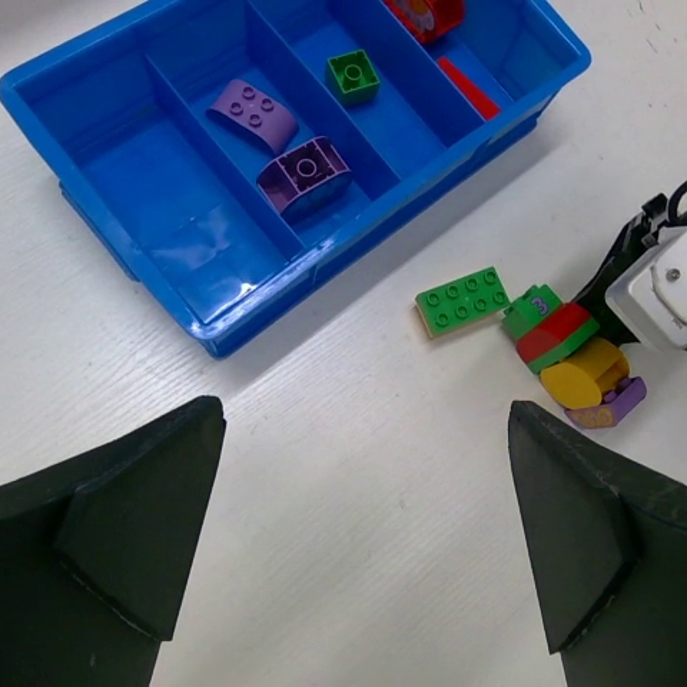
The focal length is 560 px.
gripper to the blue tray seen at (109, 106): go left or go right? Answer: left
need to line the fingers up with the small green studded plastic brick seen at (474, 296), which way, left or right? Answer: right
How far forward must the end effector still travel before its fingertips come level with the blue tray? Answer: 11.2 inches
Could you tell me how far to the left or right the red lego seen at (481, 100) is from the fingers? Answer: right by 3.1 inches
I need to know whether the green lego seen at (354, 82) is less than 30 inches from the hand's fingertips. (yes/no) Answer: yes
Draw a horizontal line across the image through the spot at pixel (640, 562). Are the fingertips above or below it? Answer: above
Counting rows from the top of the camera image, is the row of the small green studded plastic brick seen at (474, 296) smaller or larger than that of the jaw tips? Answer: smaller
